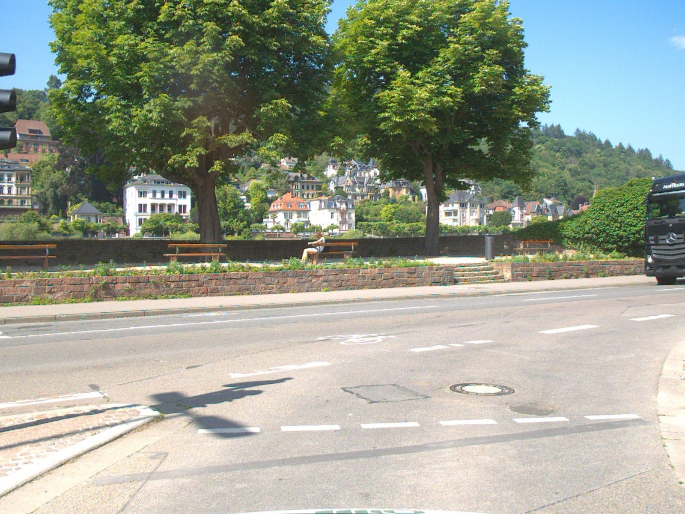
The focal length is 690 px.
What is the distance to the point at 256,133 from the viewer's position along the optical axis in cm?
2573

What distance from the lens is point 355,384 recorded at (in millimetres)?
7653

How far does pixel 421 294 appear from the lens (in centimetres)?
2120

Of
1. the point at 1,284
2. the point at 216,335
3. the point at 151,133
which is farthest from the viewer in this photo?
the point at 151,133

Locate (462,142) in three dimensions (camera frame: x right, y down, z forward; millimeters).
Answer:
(6499, -5922, 37536)

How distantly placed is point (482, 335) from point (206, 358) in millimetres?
4733

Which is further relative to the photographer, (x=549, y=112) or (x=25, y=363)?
(x=549, y=112)

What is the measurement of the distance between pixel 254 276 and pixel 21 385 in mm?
13543

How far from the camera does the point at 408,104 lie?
29570mm

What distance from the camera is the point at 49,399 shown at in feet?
23.3

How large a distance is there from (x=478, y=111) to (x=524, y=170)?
3518 millimetres

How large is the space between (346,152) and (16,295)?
14.9 metres

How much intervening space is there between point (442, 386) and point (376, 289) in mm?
15124

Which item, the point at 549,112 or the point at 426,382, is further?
the point at 549,112

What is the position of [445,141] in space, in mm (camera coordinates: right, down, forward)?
(4674, -5035, 31593)

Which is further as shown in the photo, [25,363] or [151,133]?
[151,133]

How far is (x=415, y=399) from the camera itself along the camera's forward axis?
712cm

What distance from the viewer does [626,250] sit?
3336 cm

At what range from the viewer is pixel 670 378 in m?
8.09

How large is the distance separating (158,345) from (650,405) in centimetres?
696

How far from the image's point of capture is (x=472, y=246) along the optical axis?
1446 inches

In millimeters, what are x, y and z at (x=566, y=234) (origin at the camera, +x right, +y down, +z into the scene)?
(11108, -1077, 34467)

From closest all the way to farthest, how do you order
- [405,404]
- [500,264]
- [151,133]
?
[405,404]
[151,133]
[500,264]
